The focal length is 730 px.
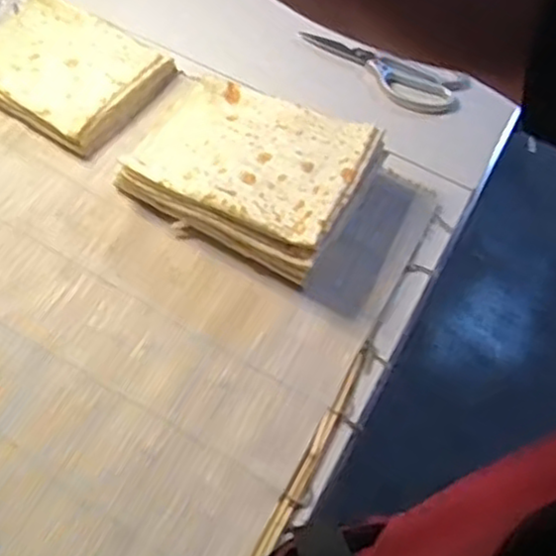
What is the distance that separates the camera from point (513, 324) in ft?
5.900

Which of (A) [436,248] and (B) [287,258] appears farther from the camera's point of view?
(A) [436,248]

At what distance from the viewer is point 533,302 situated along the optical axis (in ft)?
5.961

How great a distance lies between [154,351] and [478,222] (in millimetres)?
1289

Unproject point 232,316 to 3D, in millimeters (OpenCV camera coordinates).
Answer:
(-44, 35, 705)

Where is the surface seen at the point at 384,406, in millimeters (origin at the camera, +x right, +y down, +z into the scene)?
(221, 263, 1588)

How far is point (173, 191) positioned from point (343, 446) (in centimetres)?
28.1

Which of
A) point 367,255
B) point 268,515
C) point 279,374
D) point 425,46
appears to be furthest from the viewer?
point 367,255

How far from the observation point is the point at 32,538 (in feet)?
1.956

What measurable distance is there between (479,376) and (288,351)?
1136 millimetres

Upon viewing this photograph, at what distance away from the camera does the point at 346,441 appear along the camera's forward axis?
0.662 m

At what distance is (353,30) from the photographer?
1.075 feet

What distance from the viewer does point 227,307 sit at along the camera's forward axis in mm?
709

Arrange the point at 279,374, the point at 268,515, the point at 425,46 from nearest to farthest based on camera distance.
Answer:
the point at 425,46
the point at 268,515
the point at 279,374

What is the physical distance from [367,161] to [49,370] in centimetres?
35.9

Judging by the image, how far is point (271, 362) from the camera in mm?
687

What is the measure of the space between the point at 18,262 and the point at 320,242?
0.302 metres

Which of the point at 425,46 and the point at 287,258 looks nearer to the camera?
the point at 425,46

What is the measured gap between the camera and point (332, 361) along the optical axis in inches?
27.14

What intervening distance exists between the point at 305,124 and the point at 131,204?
0.663ft

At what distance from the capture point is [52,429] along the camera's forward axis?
0.640 meters

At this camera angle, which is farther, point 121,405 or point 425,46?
point 121,405

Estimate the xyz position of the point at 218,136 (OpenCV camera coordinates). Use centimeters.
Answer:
(-6.2, -14.8, 74.5)
